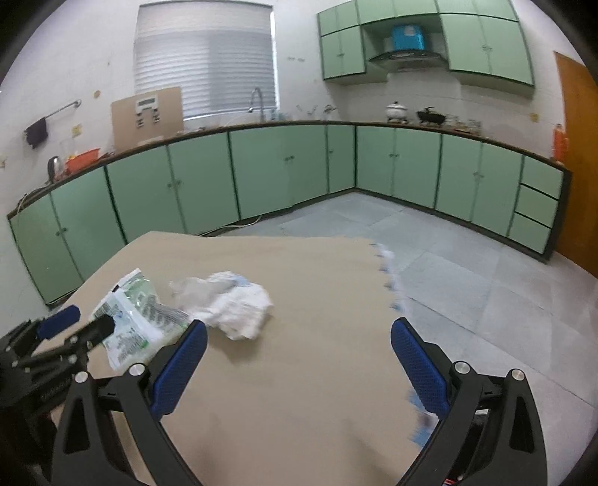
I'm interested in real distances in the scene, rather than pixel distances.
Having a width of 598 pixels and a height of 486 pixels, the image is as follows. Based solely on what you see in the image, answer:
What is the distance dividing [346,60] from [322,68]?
1.270 ft

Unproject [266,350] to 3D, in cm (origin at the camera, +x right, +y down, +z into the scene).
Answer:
(-3.2, 9.2, 20.7)

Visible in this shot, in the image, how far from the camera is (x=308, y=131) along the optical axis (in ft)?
5.83

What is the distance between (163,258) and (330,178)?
2001 mm

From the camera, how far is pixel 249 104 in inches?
73.51

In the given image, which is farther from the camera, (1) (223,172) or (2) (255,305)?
(1) (223,172)

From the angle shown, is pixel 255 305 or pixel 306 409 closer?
pixel 306 409

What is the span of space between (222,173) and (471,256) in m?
1.81

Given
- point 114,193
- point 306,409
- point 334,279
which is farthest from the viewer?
point 114,193

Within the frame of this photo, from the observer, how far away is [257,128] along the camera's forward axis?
1.50 meters

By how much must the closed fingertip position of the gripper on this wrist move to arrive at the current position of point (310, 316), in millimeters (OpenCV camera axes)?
(10, 30, 113)

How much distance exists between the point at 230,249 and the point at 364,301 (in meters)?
0.25

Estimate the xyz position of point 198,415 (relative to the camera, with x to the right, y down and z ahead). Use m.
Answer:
(-0.085, 0.135, 0.144)

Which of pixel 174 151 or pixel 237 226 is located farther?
pixel 237 226

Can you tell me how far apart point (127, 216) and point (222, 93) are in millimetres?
1401

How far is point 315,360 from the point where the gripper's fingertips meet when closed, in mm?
88

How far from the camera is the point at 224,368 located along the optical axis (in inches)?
7.47

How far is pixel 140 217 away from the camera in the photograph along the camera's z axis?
123.5cm

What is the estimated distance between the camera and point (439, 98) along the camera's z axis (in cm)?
163.3

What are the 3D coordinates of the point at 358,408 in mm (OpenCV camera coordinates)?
(46, 121, 147)

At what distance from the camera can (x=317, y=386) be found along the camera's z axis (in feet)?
0.56

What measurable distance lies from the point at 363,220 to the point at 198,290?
5.529 feet

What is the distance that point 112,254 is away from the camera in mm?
1165

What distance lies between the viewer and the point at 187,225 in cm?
147.8

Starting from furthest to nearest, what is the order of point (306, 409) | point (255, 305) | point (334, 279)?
point (334, 279), point (255, 305), point (306, 409)

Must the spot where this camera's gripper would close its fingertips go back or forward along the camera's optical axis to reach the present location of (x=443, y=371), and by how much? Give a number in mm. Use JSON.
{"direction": "back", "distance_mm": 66}

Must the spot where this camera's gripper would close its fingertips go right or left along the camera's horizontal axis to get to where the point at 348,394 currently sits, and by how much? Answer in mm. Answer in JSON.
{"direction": "right", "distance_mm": 38}
